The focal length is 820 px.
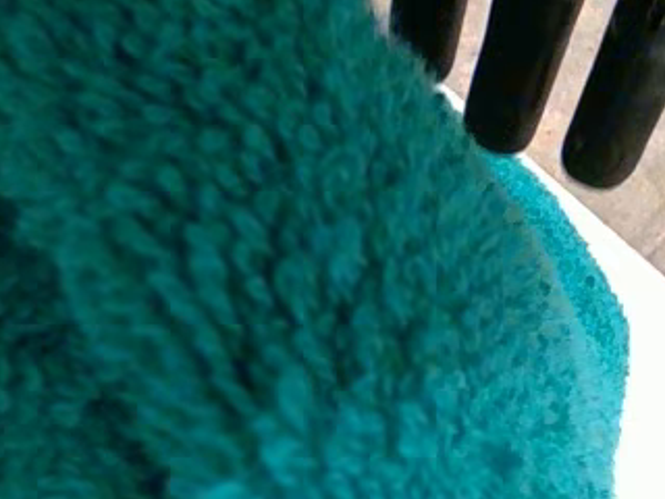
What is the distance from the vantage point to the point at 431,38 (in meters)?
0.161

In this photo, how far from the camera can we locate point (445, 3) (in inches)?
6.18

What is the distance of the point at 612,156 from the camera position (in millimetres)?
153

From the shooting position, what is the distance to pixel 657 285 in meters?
0.530

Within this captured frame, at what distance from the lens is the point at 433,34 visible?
16.0cm
